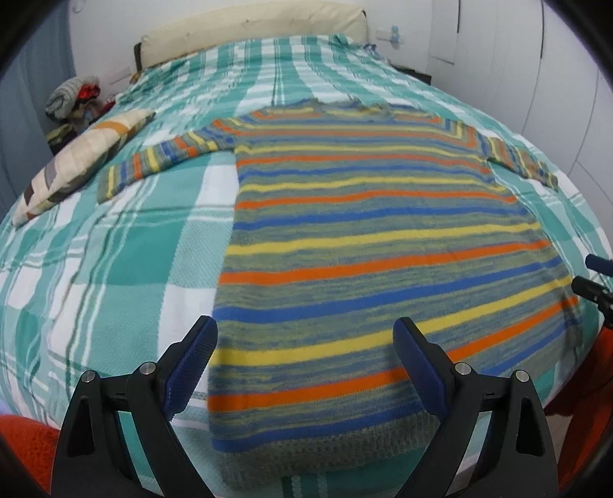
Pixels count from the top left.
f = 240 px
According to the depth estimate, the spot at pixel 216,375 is 12.3 centimeters from the camera.
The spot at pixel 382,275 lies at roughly 16.3 centimeters from the camera.
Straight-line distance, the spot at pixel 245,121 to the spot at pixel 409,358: 41.0 centimeters.
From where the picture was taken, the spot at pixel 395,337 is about 11.0 centimeters away.
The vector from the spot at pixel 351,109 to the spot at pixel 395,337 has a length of 42.0 centimeters.
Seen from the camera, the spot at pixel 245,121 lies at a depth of 35.7 centimeters.
